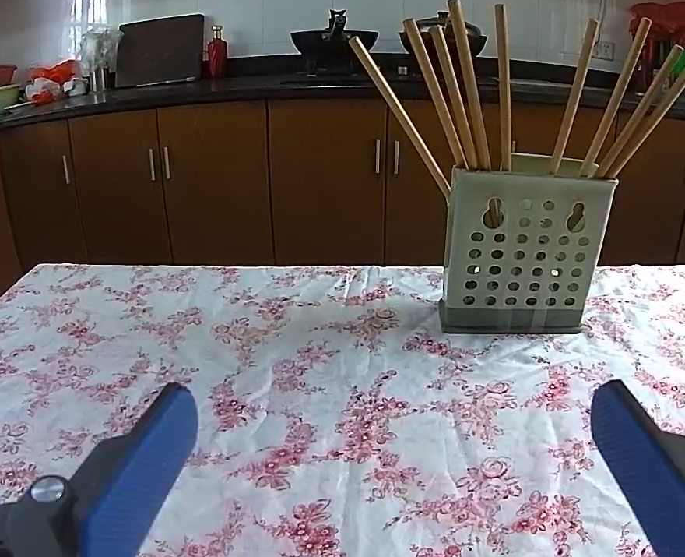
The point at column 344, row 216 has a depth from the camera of 1.58 m.
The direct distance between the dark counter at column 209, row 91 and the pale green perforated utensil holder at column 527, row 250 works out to 1.35 m.
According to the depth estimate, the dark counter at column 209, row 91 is 1.43 m from the camera.
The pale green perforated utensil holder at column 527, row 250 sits 0.36 m from the camera.
